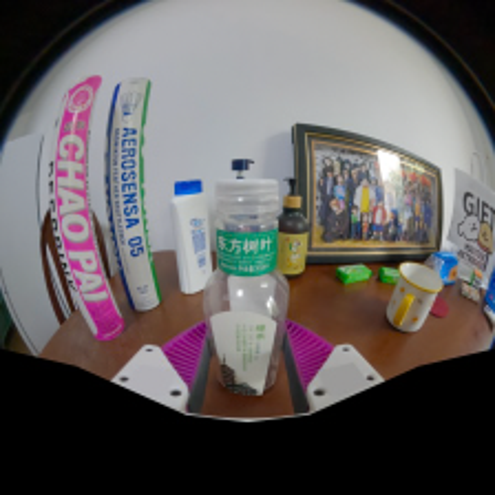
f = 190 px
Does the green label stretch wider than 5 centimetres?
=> no
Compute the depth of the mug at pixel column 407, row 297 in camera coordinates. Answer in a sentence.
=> The depth is 18.5 centimetres.
